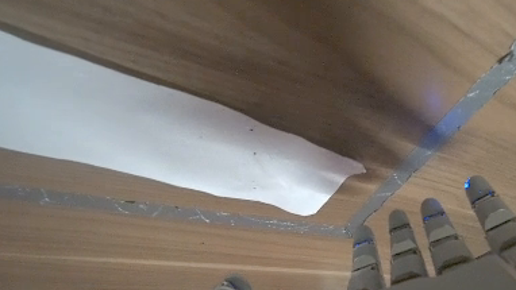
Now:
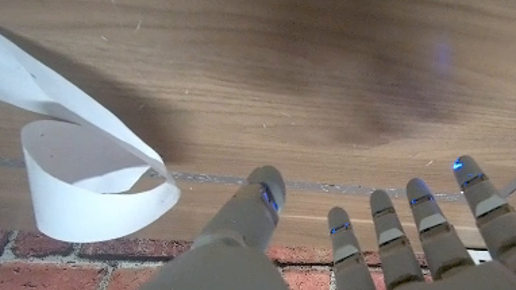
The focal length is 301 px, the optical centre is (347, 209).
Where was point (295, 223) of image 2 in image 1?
[87, 272]
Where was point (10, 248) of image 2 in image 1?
out of view
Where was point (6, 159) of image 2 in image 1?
out of view
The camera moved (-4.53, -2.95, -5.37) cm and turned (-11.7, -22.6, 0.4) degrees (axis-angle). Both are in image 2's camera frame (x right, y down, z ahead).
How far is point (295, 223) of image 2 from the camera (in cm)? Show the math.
Same point in image 1: (87, 272)
Lens distortion: small
Without the rotation = (87, 272) rotated by (11.7, 22.6, -0.4) degrees = (251, 204)
Shift in x = 251 - 295 = -44 px
Pixels from centre = 251 - 347 = -96 px
Depth = (focal length × move right - pixels from centre × move ahead) / shift = (301 × (-4.53) - (-96) × (-5.37)) / (-44) = (-1363.53 - 515.52) / (-44) = -1879.05 / (-44) = 42.7 cm
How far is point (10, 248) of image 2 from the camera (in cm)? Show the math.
Same point in image 1: out of view, so can't triangulate
Estimated depth ≈ 49.7 cm
